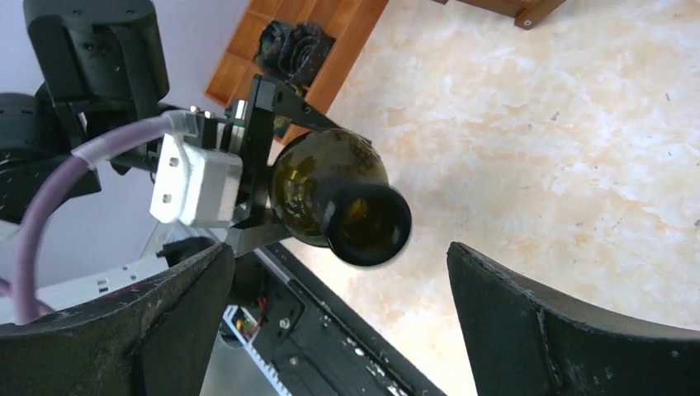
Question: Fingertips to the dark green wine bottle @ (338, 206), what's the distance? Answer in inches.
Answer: 0.7

